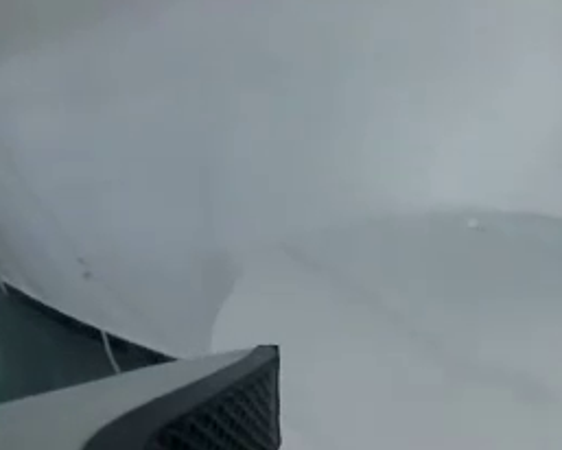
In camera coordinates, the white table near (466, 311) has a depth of 362 millimeters.
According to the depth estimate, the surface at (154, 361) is 1453 millimeters from the camera.
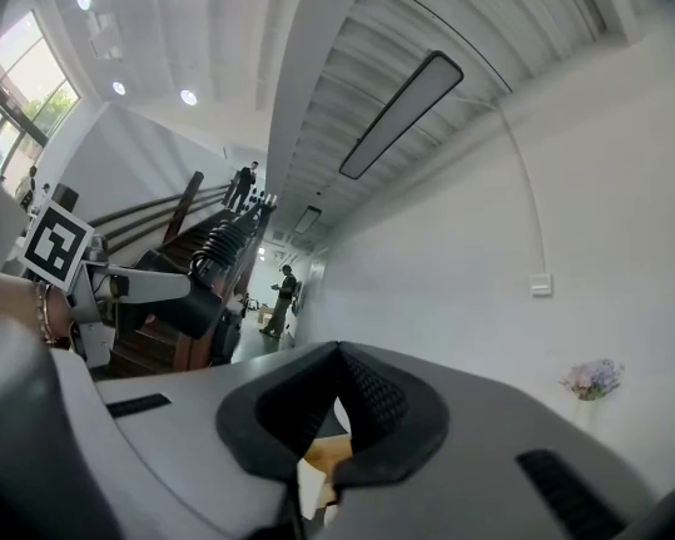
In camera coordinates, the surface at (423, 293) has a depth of 1215 millimeters.
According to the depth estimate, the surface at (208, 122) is 3804 millimeters from the camera.
